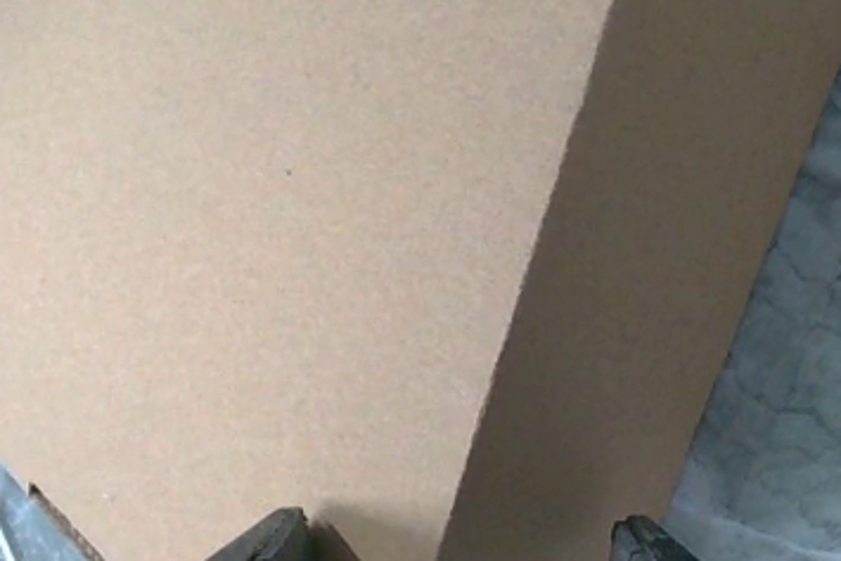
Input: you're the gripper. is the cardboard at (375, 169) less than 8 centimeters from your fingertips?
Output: Yep.
